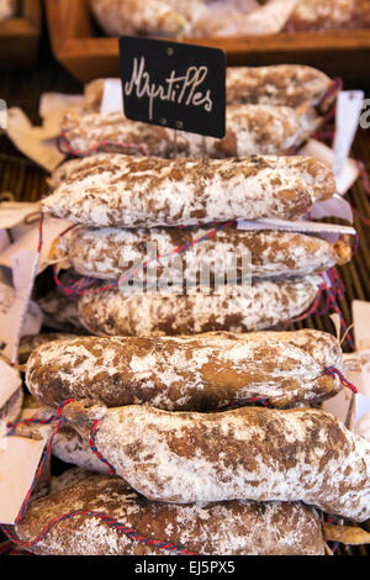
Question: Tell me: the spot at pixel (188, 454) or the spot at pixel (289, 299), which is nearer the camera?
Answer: The spot at pixel (188, 454).

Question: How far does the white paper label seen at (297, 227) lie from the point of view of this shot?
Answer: ~56.4 centimeters.

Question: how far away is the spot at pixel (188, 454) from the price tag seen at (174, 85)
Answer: ~24.7 centimeters.

